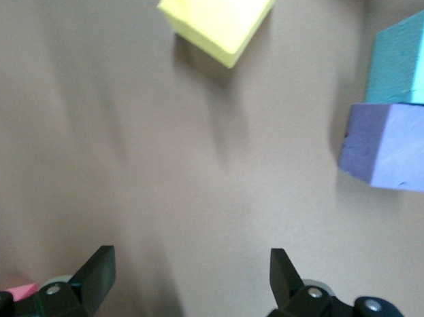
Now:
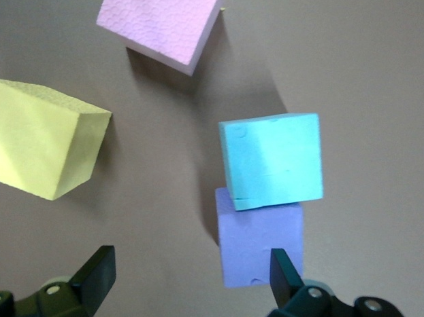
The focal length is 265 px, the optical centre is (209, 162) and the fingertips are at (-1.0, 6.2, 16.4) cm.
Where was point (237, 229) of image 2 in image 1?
[405, 124]
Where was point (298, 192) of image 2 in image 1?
out of view
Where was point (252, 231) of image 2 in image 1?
[419, 129]
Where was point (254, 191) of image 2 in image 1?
out of view
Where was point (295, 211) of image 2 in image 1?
out of view
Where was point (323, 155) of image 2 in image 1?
out of view
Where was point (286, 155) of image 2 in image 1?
out of view
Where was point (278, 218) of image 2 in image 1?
out of view
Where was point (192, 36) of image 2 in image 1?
out of view
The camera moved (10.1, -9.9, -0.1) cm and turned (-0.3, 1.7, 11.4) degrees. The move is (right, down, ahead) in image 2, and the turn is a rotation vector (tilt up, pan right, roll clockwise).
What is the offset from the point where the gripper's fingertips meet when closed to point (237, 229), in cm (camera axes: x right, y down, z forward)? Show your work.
Same point in image 1: (405, 124)
Lens distortion: small
Corrected for the turn = (405, 124) rotated by (0.3, -1.7, -11.4) degrees = (382, 87)
Parallax in x = 382 - 237 = 145 px
Pixels from centre = 382 - 209 = 173 px
Depth = (focal length × move right - pixels from centre × move ahead) / parallax = (265 × 10.1 - 173 × (-0.1)) / 145 = (2676.5 - (-17.3)) / 145 = 2693.8 / 145 = 18.6 cm
Right of the camera = (x - centre x) × depth / focal length = (237 - 209) × 18.6 / 265 = 2.0 cm
Down from the camera = (y - centre y) × depth / focal length = (229 - 162) × 18.6 / 265 = 4.7 cm
From the fingertips = (right, down, depth) - fingertips = (2.0, 4.7, 18.6) - (-1.0, 6.2, 16.4) = (3.0, -1.5, 2.2) cm
Would closing now pinch that exact spot? no
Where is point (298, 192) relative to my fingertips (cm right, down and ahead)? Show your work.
Same point in image 1: out of view, so can't triangulate
Estimated depth ≈ 17.7 cm
Right of the camera = (x - centre x) × depth / focal length = (298 - 209) × 17.7 / 265 = 5.9 cm
Down from the camera = (y - centre y) × depth / focal length = (192 - 162) × 17.7 / 265 = 2.0 cm
From the fingertips = (right, down, depth) - fingertips = (5.9, 2.0, 17.7) - (-1.0, 6.2, 16.4) = (6.9, -4.2, 1.3) cm
Would closing now pinch that exact spot? no
